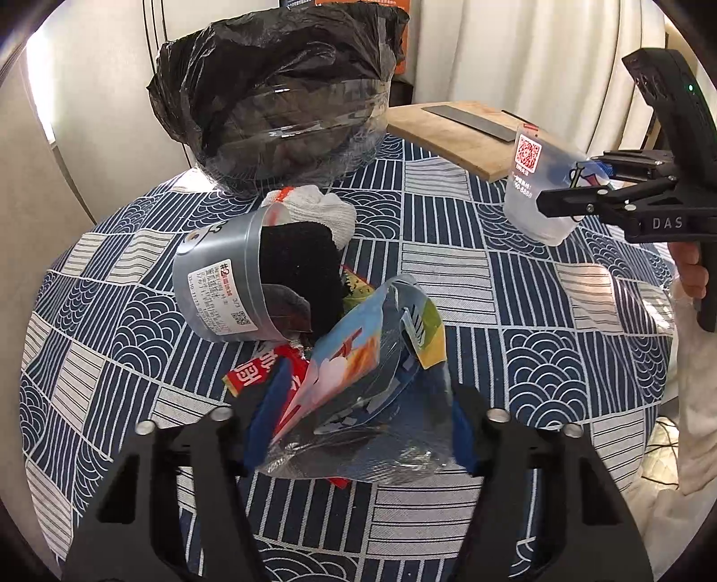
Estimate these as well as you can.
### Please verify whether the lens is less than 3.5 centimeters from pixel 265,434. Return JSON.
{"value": false}

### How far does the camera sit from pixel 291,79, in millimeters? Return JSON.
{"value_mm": 144}

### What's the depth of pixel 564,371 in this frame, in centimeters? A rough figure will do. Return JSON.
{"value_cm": 15}

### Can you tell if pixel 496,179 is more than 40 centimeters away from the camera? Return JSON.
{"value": false}

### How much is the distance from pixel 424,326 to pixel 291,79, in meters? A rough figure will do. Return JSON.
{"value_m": 0.18}

